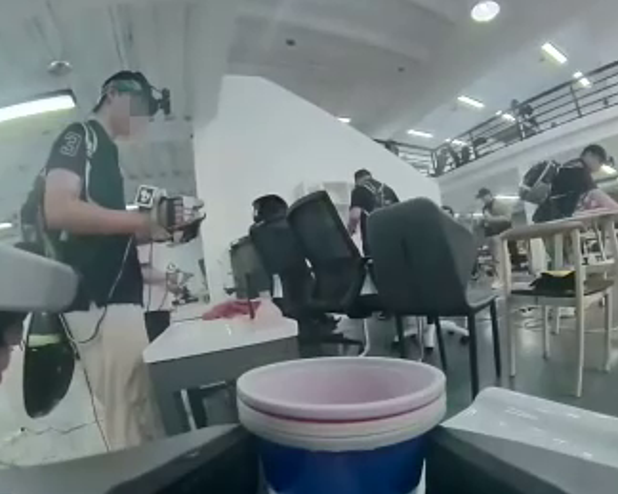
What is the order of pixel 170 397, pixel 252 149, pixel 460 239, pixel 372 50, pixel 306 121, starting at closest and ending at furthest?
pixel 170 397 < pixel 460 239 < pixel 252 149 < pixel 306 121 < pixel 372 50

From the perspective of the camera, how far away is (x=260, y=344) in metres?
0.732

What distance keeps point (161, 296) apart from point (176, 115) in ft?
6.940

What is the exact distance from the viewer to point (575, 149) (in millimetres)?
3657

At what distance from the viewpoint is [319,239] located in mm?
1466

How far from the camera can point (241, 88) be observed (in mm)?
3747

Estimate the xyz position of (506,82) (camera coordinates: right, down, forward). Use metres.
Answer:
(4.183, -3.804, 5.105)

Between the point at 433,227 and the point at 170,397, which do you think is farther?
the point at 433,227

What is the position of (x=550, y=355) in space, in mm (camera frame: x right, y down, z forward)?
(1297, 558, 1143)

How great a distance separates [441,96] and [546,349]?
6862 mm

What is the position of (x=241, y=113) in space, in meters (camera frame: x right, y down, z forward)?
(-0.900, -1.746, 3.647)

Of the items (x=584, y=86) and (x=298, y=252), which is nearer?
(x=298, y=252)

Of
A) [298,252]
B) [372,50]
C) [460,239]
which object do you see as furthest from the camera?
[372,50]

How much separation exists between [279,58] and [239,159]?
3.908 meters

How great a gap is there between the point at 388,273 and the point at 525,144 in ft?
18.016

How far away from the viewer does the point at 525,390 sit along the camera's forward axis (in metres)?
0.903

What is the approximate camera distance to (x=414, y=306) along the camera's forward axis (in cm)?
103.5

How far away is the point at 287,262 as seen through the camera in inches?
72.07

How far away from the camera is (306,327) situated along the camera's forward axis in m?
1.985

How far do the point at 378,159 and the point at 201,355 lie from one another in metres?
4.484

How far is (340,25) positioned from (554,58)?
4338mm

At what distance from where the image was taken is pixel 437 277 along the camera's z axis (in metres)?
0.918

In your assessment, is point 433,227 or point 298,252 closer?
point 433,227
